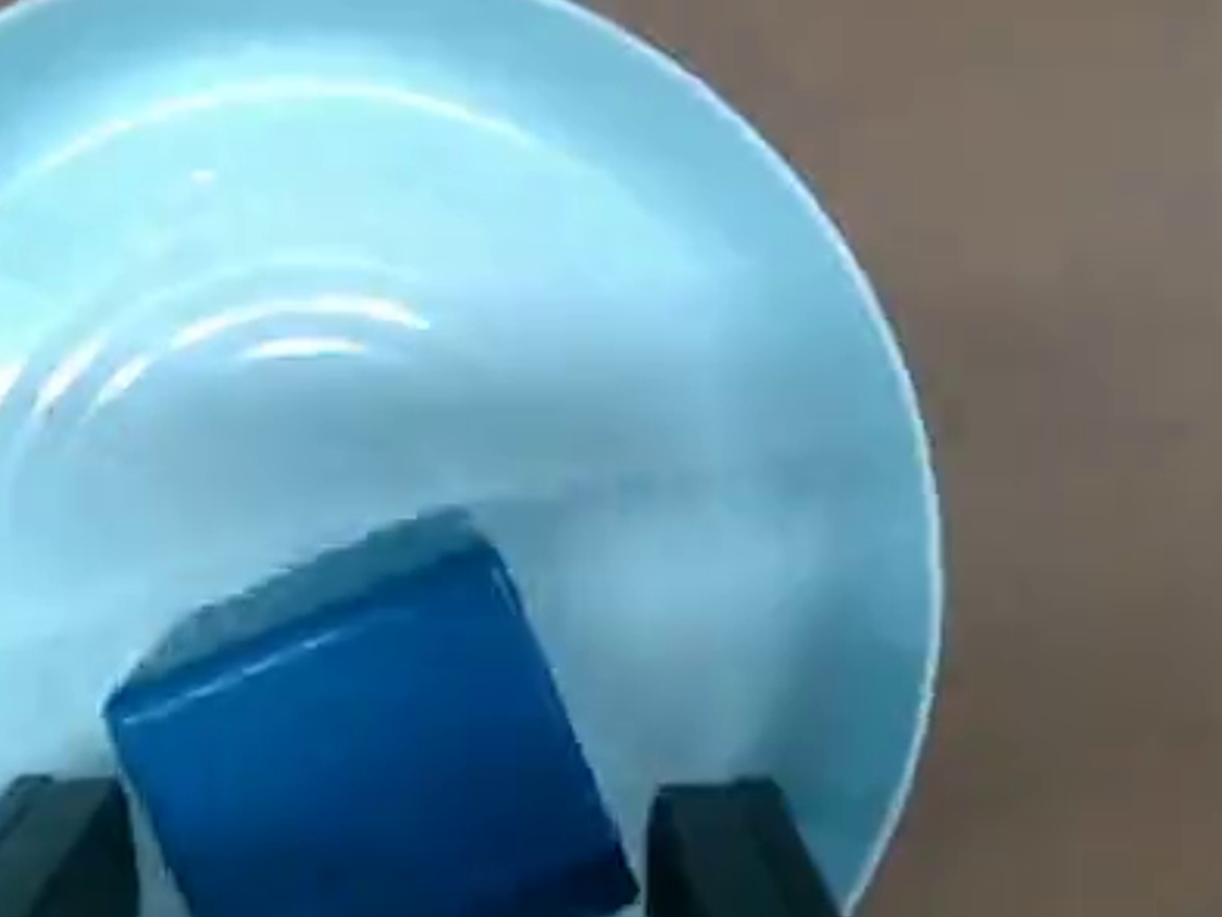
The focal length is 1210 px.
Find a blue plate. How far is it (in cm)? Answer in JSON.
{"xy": [228, 262], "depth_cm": 18.7}
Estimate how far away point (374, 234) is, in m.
0.190
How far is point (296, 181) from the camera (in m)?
0.188
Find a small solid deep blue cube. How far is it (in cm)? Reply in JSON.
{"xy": [352, 760], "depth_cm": 14.2}
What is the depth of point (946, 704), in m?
0.204
